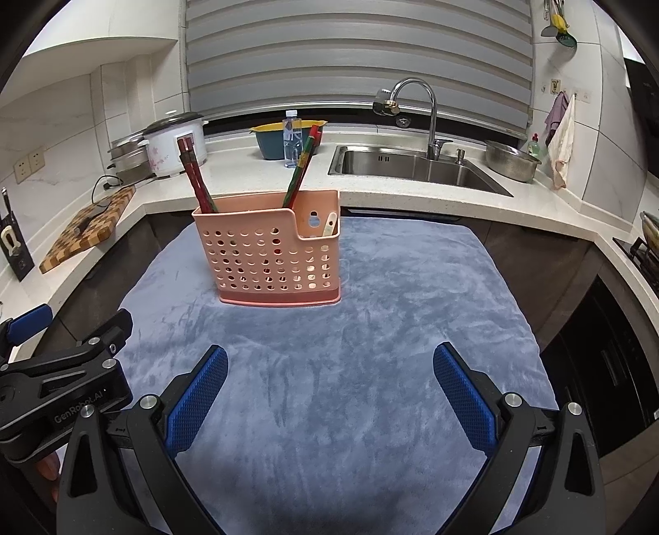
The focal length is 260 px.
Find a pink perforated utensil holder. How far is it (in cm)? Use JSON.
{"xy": [268, 255], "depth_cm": 30.5}
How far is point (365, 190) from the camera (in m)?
0.566
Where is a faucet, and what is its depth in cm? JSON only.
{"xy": [385, 105], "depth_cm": 67.3}
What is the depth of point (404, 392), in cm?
24.5
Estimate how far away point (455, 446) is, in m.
0.190
